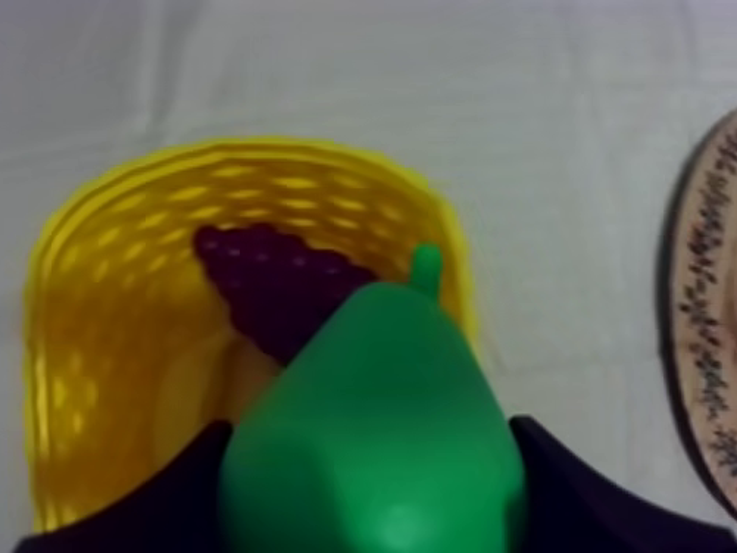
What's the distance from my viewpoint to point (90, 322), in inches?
Roughly 10.4 inches.
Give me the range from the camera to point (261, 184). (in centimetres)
Point (261, 184) sits about 27.1 centimetres away.
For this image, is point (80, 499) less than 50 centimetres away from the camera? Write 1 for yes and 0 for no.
1
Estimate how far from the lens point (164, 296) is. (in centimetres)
I'd say 30.6 centimetres.
